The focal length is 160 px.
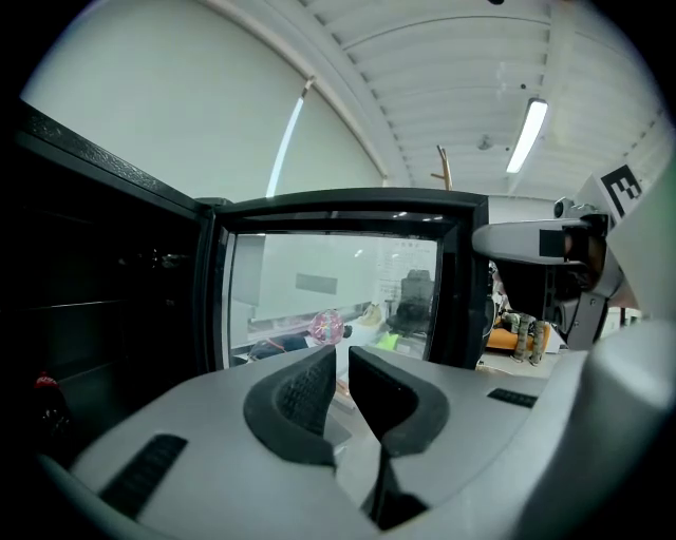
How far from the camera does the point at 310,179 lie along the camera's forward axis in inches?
43.50

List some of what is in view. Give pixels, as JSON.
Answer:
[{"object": "door pane", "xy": [329, 286]}]

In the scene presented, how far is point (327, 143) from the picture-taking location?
1220mm

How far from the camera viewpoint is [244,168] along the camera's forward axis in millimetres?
706

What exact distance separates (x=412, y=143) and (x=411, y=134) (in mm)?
188

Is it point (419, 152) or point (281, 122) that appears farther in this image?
point (419, 152)

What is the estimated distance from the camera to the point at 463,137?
1.467 metres

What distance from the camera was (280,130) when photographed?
829 millimetres

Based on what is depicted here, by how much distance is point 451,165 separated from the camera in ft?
6.796

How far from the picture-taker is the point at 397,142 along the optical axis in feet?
6.382

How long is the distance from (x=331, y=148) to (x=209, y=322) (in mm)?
1570

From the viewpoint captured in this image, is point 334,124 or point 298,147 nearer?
point 298,147

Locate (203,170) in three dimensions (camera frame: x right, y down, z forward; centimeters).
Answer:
(-63.7, -44.6, 53.9)

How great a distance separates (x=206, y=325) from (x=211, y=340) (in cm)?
3.1

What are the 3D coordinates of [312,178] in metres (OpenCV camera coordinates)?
(-0.215, -0.667, 1.124)

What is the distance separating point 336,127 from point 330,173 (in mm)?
567

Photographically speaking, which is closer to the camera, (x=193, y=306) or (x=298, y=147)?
(x=193, y=306)

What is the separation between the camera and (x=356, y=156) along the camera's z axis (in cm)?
163.0
